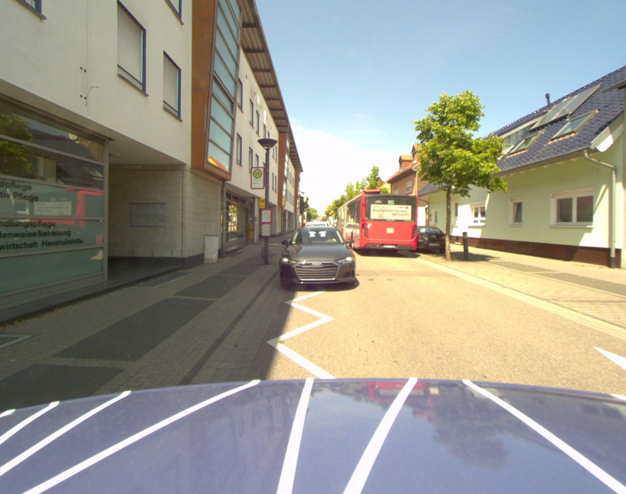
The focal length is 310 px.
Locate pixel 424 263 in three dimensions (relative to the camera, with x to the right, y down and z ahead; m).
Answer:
(4.59, 0.65, 12.82)

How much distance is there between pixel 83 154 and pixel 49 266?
329cm

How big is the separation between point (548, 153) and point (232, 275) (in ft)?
43.5

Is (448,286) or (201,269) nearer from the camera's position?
(448,286)

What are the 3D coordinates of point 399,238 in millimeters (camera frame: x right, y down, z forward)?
(3595, -389, 12849)

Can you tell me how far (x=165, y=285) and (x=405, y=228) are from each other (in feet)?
30.6

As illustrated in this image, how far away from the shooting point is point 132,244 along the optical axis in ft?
29.7

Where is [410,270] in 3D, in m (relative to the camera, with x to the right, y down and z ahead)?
(3.29, 0.79, 10.58)

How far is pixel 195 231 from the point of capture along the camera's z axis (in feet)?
32.0

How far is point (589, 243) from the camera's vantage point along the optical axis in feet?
37.0

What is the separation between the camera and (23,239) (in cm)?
464

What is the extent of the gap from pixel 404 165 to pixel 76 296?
35.7 m

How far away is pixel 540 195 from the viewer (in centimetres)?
1359

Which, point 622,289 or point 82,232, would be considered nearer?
point 82,232

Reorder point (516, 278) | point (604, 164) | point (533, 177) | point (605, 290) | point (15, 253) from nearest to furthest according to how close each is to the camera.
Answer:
point (15, 253), point (605, 290), point (516, 278), point (604, 164), point (533, 177)

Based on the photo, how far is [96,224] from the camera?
240 inches

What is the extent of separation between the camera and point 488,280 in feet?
30.2

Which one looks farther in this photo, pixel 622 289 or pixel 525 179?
pixel 525 179

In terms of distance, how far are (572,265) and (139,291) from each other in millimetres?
14672

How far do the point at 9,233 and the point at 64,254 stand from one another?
3.38ft

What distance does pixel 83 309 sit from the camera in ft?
17.8

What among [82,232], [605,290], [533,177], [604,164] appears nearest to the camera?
[82,232]

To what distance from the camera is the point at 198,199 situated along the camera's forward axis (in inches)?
390
